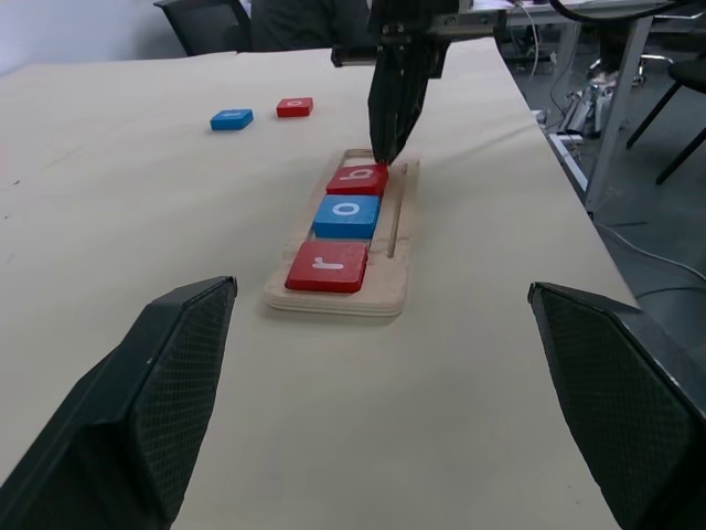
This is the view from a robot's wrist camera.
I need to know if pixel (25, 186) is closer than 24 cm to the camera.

nope

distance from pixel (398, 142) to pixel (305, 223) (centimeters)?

Straight-line distance, pixel (398, 142) to pixel (305, 223): 9 cm.

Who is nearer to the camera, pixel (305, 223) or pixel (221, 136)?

Checking pixel (305, 223) against pixel (221, 136), the one with less depth is pixel (305, 223).

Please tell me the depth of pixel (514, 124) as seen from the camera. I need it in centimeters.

Looking through the camera, pixel (514, 124) is about 36 cm away.

